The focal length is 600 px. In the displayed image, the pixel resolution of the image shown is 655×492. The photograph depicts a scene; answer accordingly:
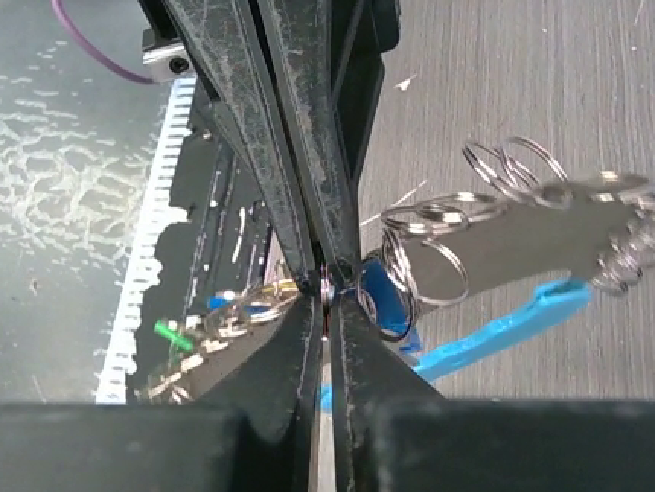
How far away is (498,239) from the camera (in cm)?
17.4

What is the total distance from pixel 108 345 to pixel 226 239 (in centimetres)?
13.5

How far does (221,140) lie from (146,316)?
172 mm

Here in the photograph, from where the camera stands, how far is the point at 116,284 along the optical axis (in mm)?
534

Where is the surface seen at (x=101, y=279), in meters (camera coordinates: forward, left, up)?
(0.540, 0.203, -0.030)

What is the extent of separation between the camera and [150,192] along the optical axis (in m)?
0.557

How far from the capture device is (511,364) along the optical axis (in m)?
0.426

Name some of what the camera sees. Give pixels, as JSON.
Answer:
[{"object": "green-headed key", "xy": [177, 338]}]

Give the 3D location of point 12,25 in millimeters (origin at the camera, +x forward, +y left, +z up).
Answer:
(688, 364, 256)

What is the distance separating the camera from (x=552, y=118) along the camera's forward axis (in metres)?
0.479

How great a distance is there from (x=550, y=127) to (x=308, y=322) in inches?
16.38

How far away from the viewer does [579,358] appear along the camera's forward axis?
1.363ft

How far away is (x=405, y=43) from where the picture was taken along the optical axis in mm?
540

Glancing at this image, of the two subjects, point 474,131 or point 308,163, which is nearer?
point 308,163

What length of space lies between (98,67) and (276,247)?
300 millimetres

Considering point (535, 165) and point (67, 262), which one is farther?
point (67, 262)

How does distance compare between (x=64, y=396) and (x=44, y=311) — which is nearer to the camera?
(x=64, y=396)

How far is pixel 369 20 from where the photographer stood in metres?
0.168
